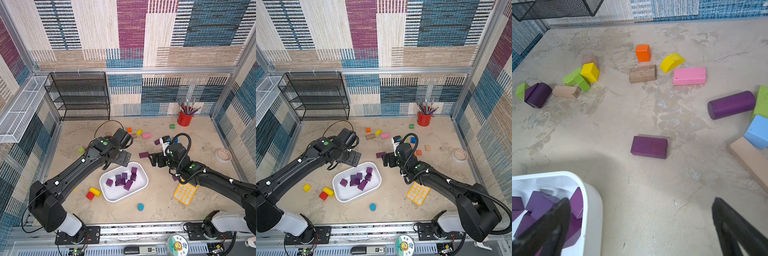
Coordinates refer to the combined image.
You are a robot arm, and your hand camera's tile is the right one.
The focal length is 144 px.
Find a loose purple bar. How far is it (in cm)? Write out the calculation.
Position in the image: (648, 147)
Opposite edges: (632, 143), (667, 148)
Apparent span = sqrt((667 - 632)^2 + (148 - 143)^2) = 35 px
Real span: about 6.1 cm
Depth = focal length * real span / apparent span = 144 * 6.1 / 35 = 25.1 cm
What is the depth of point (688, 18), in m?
0.403
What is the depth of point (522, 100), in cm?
40.5
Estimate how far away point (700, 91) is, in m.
0.277
